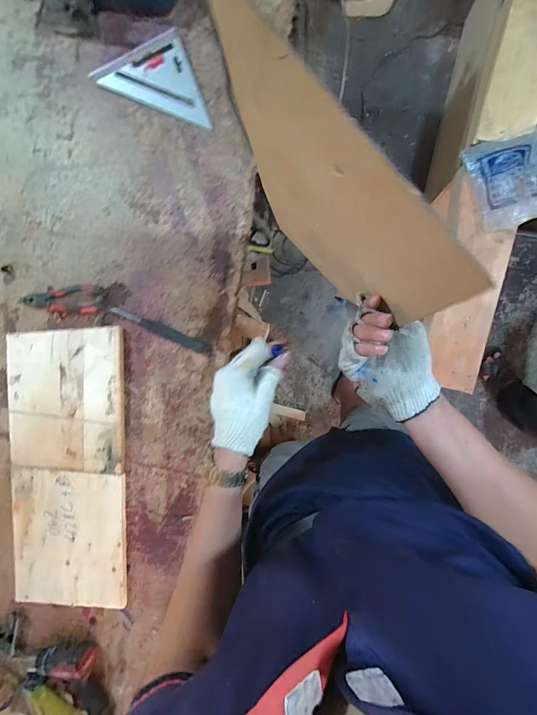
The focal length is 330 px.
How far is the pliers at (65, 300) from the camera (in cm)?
66.1
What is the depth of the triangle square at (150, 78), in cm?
61.4
